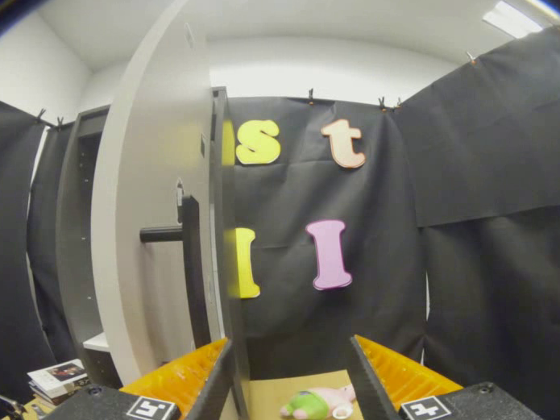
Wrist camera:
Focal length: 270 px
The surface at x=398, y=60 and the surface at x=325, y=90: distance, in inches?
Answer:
24.7 inches.
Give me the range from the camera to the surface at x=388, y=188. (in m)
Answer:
0.968 metres.
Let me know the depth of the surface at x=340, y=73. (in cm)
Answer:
114.1 centimetres.
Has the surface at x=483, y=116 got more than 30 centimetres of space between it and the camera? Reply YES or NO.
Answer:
YES.
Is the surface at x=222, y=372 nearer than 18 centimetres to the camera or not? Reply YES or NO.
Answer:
YES.
